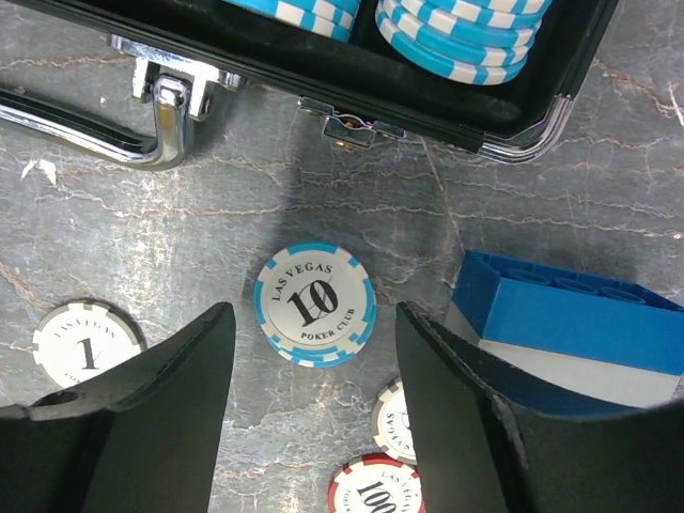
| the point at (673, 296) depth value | 17.0 cm |
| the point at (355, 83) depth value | 11.0 cm |
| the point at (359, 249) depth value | 16.0 cm |
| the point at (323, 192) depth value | 15.4 cm |
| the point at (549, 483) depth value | 5.7 cm |
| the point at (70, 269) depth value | 15.7 cm |
